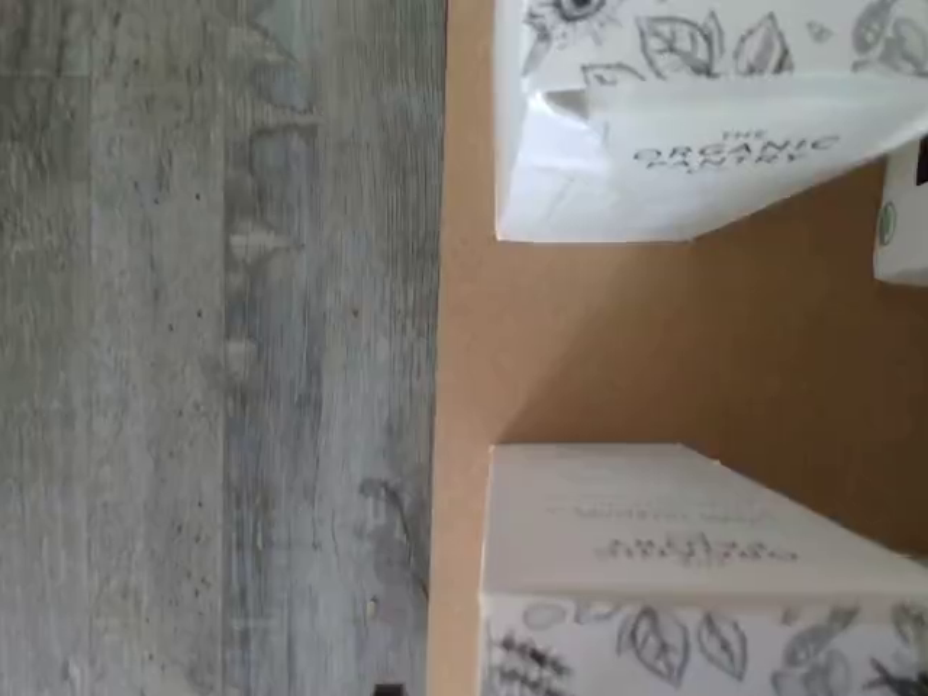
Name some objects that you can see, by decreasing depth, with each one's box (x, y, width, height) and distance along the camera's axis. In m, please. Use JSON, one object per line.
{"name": "white printed box", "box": [480, 445, 448, 251], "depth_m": 0.126}
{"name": "white printed box", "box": [494, 0, 434, 242], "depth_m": 0.119}

